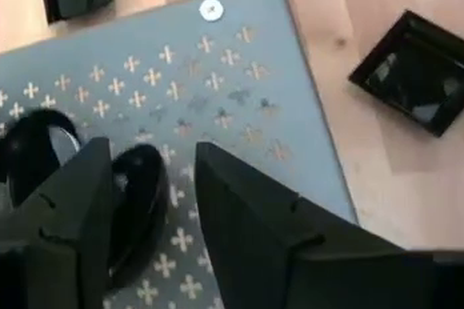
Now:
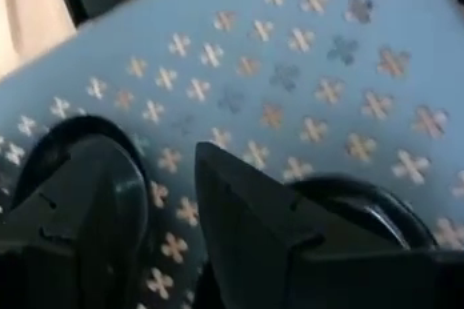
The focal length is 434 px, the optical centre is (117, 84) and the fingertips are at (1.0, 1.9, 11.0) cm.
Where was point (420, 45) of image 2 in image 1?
[287, 103]
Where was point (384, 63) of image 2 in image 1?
[262, 108]
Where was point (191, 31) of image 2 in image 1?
[142, 55]
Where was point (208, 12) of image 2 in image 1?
[157, 45]
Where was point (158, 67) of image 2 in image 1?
[112, 76]
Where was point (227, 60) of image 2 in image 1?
[162, 82]
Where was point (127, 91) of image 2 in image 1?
[85, 89]
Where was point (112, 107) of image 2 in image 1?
[71, 98]
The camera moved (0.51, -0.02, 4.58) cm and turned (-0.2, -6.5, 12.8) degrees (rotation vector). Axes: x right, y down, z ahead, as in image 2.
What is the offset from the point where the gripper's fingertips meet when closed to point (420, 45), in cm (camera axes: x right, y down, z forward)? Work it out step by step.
Match in image 1: (287, 103)
Lens distortion: small
Corrected for the turn = (287, 103) rotated by (0.2, 6.5, -12.8) degrees = (346, 57)
Disparity in x = 346 - 420 = -74 px
Pixels from centre = 346 - 117 = 229 px
Depth = (focal length * move right - pixels from centre * move ahead) / disparity = (434 * 0.51 - 229 * 4.58) / (-74) = (221.34 - 1048.82) / (-74) = -827.48 / (-74) = 11.2 cm
Right of the camera = (x - centre x) * depth / focal length = (420 - 117) * 11.2 / 434 = 7.8 cm
Down from the camera = (y - centre y) * depth / focal length = (45 - 84) * 11.2 / 434 = -1.0 cm
Offset = (right, down, depth) - fingertips = (7.8, -1.0, 11.2) - (1.0, 1.9, 11.0) = (6.8, -2.9, 0.2) cm
Between the fingers? no
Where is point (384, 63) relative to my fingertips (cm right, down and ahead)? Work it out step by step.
Match in image 1: (262, 108)
Lens distortion: small
Corrected for the turn = (262, 108) rotated by (0.2, 6.5, -12.8) degrees = (320, 68)
Disparity in x = 320 - 384 = -64 px
Pixels from centre = 320 - 117 = 203 px
Depth = (focal length * move right - pixels from centre * move ahead) / disparity = (434 * 0.51 - 203 * 4.58) / (-64) = (221.34 - 929.74) / (-64) = -708.4 / (-64) = 11.1 cm
Right of the camera = (x - centre x) * depth / focal length = (384 - 117) * 11.1 / 434 = 6.8 cm
Down from the camera = (y - centre y) * depth / focal length = (63 - 84) * 11.1 / 434 = -0.5 cm
Offset = (right, down, depth) - fingertips = (6.8, -0.5, 11.1) - (1.0, 1.9, 11.0) = (5.8, -2.4, 0.1) cm
Between the fingers? no
